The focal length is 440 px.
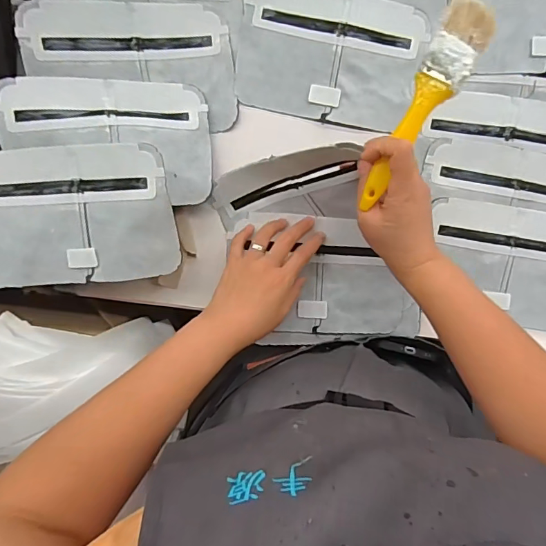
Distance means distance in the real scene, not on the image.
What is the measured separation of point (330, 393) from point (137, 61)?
379 millimetres

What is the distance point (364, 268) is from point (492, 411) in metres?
0.199

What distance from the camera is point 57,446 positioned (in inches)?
12.93

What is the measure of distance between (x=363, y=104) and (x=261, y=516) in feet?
1.318

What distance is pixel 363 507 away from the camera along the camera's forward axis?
0.193 m

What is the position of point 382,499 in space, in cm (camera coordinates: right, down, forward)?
(4.9, 10.0, 19.6)

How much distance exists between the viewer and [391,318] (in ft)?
1.589

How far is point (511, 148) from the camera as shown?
441 millimetres

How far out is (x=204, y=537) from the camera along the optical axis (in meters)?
0.189

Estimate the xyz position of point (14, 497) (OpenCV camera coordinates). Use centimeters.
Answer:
(-15.9, 13.9, 29.9)

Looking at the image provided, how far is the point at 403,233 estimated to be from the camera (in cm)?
35.5

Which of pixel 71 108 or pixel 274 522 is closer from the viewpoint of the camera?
pixel 274 522

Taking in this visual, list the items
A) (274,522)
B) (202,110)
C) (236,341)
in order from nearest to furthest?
(274,522) → (236,341) → (202,110)

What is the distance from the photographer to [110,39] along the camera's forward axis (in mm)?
446

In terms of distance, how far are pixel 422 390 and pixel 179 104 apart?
376 mm

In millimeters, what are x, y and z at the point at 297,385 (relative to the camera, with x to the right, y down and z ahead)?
(23, 100, 398)

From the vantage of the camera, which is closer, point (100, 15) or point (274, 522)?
point (274, 522)

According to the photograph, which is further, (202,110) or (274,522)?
(202,110)

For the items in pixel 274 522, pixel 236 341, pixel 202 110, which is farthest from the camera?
pixel 202 110

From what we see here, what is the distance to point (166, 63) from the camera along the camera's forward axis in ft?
1.524

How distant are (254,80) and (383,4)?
155 millimetres

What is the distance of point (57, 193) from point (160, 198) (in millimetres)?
108

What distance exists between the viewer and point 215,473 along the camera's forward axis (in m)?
0.220
